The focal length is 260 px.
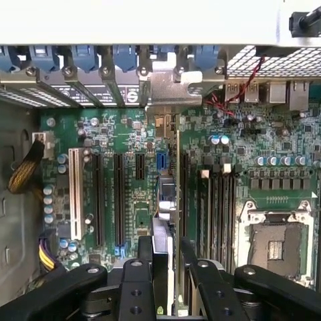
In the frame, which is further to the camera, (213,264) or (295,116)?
(295,116)

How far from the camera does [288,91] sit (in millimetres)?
232

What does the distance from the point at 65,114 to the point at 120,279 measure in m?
0.18

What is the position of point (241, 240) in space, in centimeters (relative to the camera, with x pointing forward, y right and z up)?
(26.5, 8.0, -7.9)

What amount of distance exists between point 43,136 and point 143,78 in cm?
12.6

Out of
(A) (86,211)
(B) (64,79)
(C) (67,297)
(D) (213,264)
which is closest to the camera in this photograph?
(C) (67,297)

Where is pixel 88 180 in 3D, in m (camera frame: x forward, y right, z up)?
(0.251, -0.070, -0.020)

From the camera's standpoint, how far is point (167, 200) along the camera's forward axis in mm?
150

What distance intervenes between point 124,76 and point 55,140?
0.13 metres

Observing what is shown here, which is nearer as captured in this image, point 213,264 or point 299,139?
point 213,264

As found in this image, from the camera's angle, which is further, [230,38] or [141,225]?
[141,225]

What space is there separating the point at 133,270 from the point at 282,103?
0.20 metres

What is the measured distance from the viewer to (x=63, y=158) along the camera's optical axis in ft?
0.79

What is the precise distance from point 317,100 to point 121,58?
0.711 feet

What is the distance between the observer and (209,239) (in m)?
0.26

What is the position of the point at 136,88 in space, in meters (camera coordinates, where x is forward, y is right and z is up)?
(0.170, -0.016, 0.046)

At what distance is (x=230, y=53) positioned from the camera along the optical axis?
0.14 meters

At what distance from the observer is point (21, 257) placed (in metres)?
0.21

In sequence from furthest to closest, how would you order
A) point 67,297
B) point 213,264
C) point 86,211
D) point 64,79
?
point 86,211 > point 64,79 > point 213,264 > point 67,297

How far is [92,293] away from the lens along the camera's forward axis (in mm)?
92

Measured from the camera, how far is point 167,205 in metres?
0.15

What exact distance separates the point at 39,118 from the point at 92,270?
189 millimetres

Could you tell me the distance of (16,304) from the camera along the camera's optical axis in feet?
0.25
